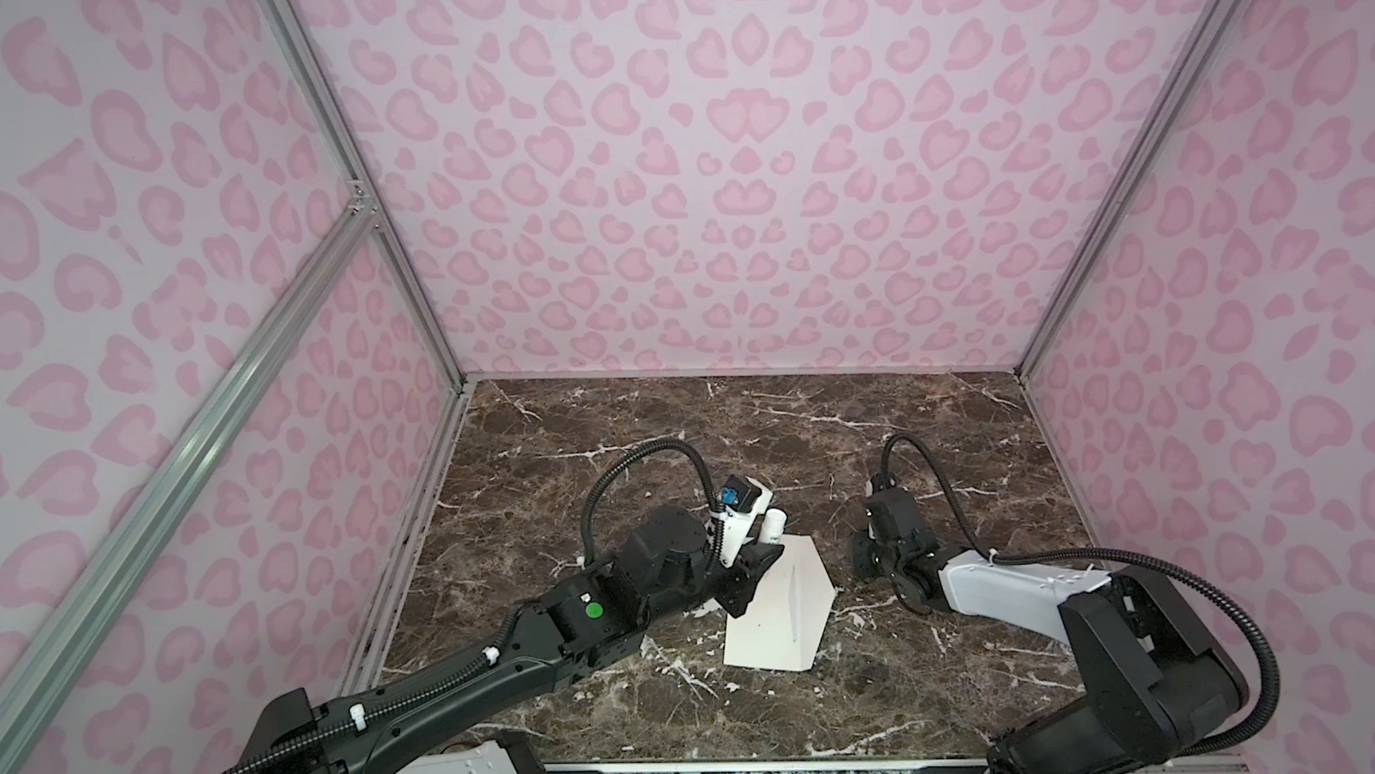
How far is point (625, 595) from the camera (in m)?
0.559
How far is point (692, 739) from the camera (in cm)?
79.9
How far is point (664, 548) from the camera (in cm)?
52.6
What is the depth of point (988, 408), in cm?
117.5
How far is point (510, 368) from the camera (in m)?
1.268
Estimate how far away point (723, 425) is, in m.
1.147
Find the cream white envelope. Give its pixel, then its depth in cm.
(782, 624), 89.5 cm
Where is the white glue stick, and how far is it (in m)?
(775, 523), 0.690 m
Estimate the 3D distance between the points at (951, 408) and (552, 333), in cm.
80.3
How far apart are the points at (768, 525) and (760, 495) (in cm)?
8.6
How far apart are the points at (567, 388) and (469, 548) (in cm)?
37.7
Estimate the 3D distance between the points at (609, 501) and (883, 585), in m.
0.476
